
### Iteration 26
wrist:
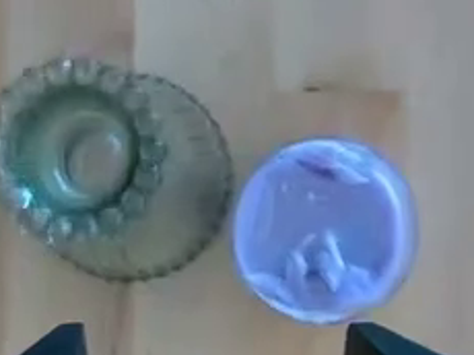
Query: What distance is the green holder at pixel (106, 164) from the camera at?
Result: 14 cm
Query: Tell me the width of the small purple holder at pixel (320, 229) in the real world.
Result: 5 cm

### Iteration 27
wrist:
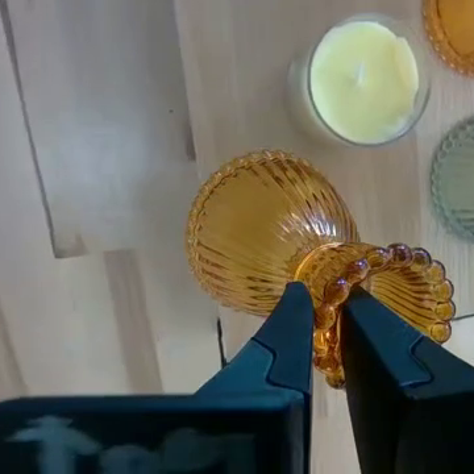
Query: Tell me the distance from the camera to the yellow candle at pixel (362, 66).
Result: 18 cm
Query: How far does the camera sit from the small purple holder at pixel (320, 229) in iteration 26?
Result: 19 cm
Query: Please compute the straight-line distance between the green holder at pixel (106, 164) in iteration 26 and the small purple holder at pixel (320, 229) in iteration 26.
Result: 8 cm
